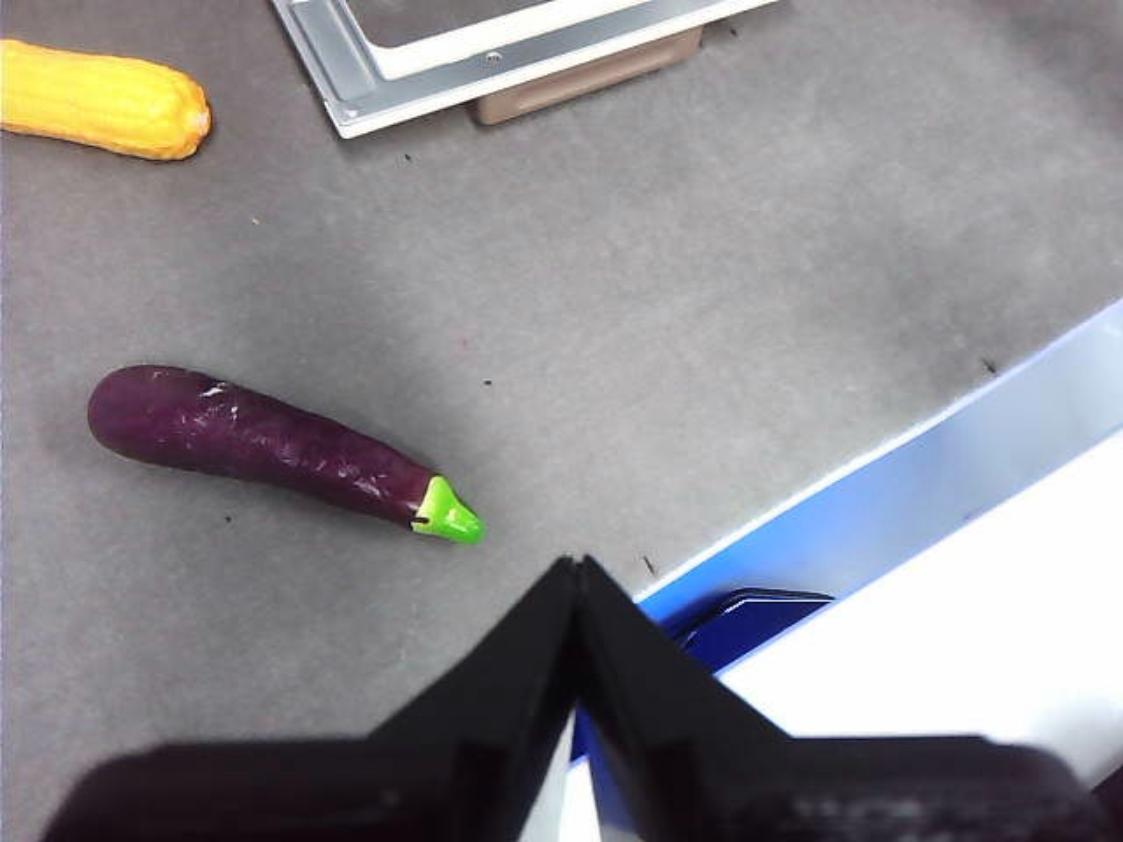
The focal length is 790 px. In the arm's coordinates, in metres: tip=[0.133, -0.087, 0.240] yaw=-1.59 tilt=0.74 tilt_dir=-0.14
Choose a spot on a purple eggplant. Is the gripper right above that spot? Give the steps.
Purple eggplant: at (264, 442)
Spot straight below the gripper: (518, 692)
Offset right in the image: about -0.105 m
Offset up in the image: about 0.093 m
Image right, in the arm's axes = (cos(yaw), sin(yaw)) = (cos(-1.59), sin(-1.59)) = (-0.019, -1.000)
Image up, in the arm's axes = (-sin(yaw), cos(yaw)) = (1.000, -0.019)
Move = offset right * image right + offset up * image up = -0.105 * (-0.019, -1.000) + 0.093 * (1.000, -0.019) = (0.095, 0.103) m
Target = tip + move = (0.133, -0.087) + (0.095, 0.103) = (0.228, 0.016) m
Distance to move = sqrt(0.095^2 + 0.103^2) = 0.140 m
Lined up (within 0.02 m)? 0.140 >= 0.02, so no
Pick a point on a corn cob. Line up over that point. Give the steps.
Corn cob: at (100, 97)
Spot straight below the gripper: (518, 692)
Offset right in the image: about -0.200 m
Offset up in the image: about 0.261 m
Image right, in the arm's axes = (cos(yaw), sin(yaw)) = (cos(-1.59), sin(-1.59)) = (-0.019, -1.000)
Image up, in the arm's axes = (-sin(yaw), cos(yaw)) = (1.000, -0.019)
Move = offset right * image right + offset up * image up = -0.200 * (-0.019, -1.000) + 0.261 * (1.000, -0.019) = (0.265, 0.195) m
Target = tip + move = (0.133, -0.087) + (0.265, 0.195) = (0.398, 0.108) m
Distance to move = sqrt(0.265^2 + 0.195^2) = 0.329 m
Lined up before moving (within 0.02 m)? 0.329 >= 0.02, so no
